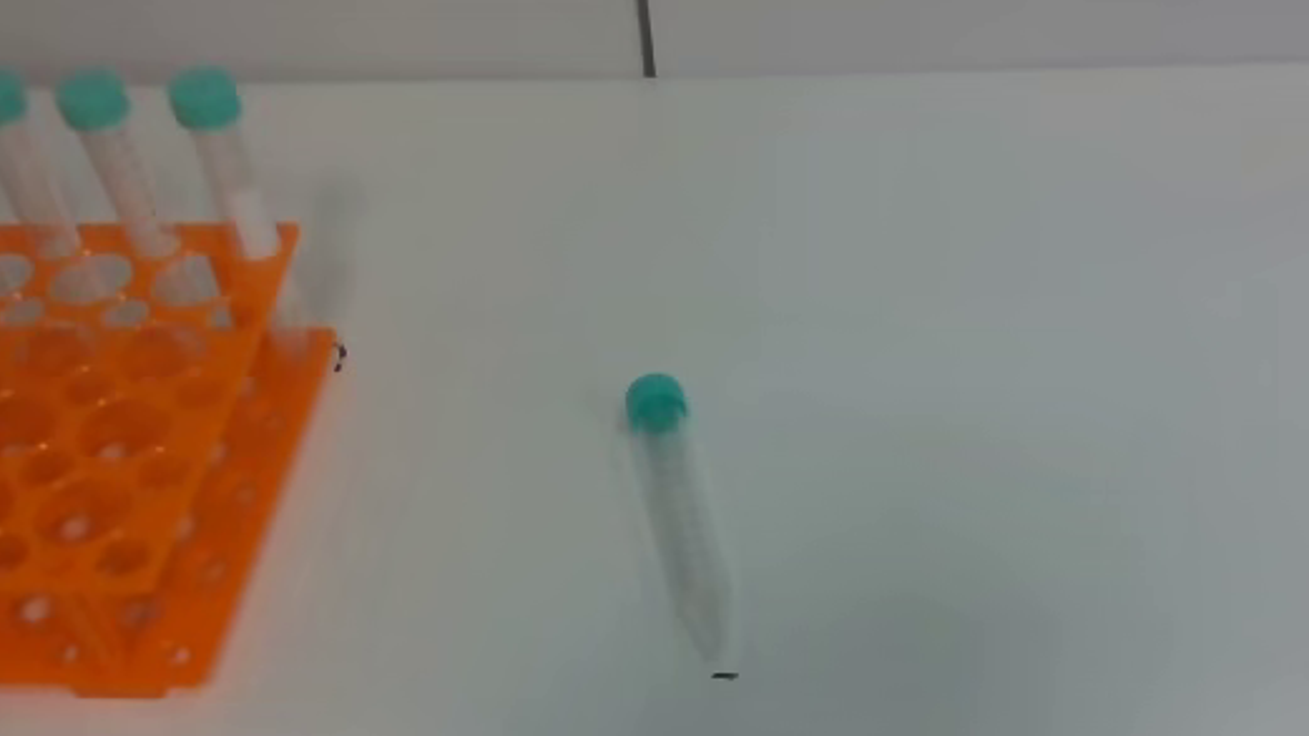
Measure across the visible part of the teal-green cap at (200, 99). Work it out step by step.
Physical span ≈ 2.1 cm
Endpoints: (169, 99), (237, 99)
Apparent span = 237 - 169 = 68 px
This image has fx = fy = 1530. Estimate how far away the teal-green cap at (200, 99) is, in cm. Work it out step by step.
Depth = focal length × physical span / apparent span = 1530 × 2.1 / 68 = 47.2 cm
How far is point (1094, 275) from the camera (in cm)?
59.8
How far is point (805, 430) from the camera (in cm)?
54.3
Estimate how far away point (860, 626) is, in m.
0.48
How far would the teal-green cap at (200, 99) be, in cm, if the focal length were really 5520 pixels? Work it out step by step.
Depth = focal length × physical span / apparent span = 5520 × 2.1 / 68 = 170.5 cm
